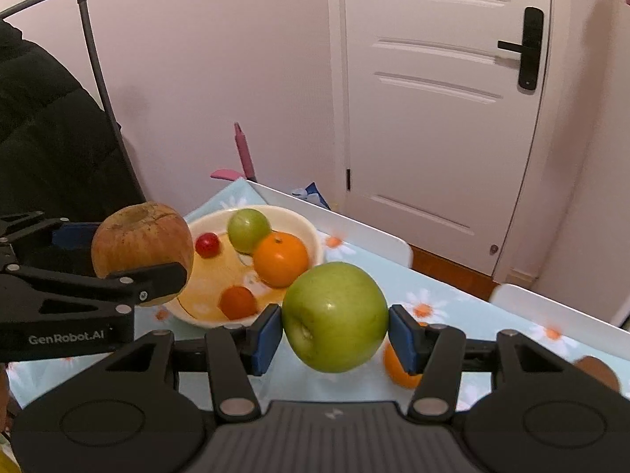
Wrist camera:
Prompt: If you sort the big yellow-brown apple at pixel (147, 233) and the small orange fruit at pixel (280, 257) by x ascending, which is at index 0, the small orange fruit at pixel (280, 257) or the big yellow-brown apple at pixel (147, 233)?
Response: The big yellow-brown apple.

Prompt: Imagine showing someone this image flipped left-to-right; which object would they see farther right, the big yellow-brown apple at pixel (147, 233) or the small orange fruit at pixel (280, 257)?
Response: The big yellow-brown apple.

Prompt: If you set aside whichever of the big yellow-brown apple at pixel (147, 233) and the small orange fruit at pixel (280, 257) is farther from the camera, is the big yellow-brown apple at pixel (147, 233) what remains?
Response: Yes.

Prompt: Consider two claims. First: the small orange fruit at pixel (280, 257) is farther from the lens than the green apple at pixel (334, 309). Second: the green apple at pixel (334, 309) is farther from the lens than the small orange fruit at pixel (280, 257). Which one is correct, the second claim or the first claim?
Response: The first claim.

